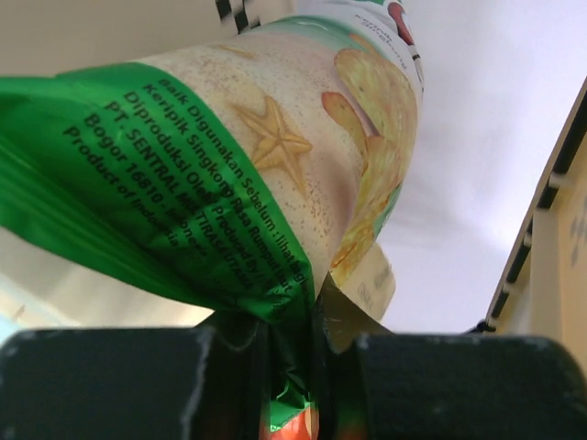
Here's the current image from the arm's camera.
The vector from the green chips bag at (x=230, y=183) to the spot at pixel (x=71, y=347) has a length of 1.8 in.
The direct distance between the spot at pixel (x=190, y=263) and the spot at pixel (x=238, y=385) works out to 1.4 in.
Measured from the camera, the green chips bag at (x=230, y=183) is 2.9 in away.
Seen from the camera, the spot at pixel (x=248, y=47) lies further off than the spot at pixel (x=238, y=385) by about 2.2 in.
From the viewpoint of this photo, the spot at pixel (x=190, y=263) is 3.0 in away.
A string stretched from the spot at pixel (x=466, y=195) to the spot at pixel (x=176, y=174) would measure 19.8 in.
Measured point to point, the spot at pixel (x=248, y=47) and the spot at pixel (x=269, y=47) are 0.3 in apart.
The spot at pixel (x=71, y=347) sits 1.3 in from the camera.
